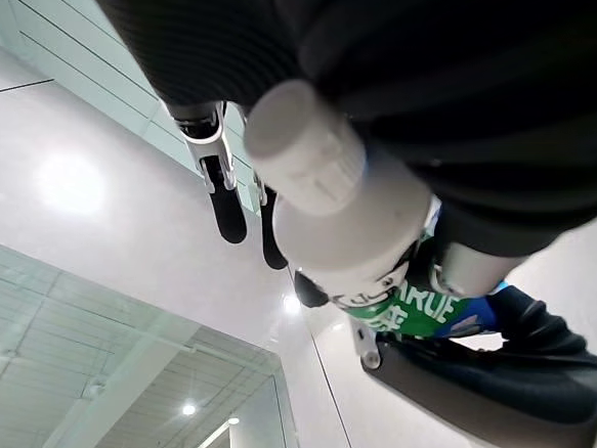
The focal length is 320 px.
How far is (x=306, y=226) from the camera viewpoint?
9.4 cm

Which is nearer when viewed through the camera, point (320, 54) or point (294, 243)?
point (320, 54)

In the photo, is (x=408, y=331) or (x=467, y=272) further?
(x=408, y=331)

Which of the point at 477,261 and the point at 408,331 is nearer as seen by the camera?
the point at 477,261

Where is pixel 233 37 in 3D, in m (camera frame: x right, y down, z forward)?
(-0.012, -0.035, 0.064)

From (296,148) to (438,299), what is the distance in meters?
0.106

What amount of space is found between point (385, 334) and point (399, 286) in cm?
7.1

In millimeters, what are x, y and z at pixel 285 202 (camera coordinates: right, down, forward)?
(-4, -7, 99)

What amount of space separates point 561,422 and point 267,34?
18.9 cm

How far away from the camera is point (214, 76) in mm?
74

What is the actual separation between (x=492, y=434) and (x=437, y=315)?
0.067 meters

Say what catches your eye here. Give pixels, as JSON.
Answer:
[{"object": "white cap", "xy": [310, 149]}]

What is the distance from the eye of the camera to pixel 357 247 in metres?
0.087

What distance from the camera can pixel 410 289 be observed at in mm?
130

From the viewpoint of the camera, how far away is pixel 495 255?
0.271ft

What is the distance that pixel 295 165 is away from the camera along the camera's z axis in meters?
0.069

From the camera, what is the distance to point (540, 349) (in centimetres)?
16.9

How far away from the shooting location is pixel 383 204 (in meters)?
0.085
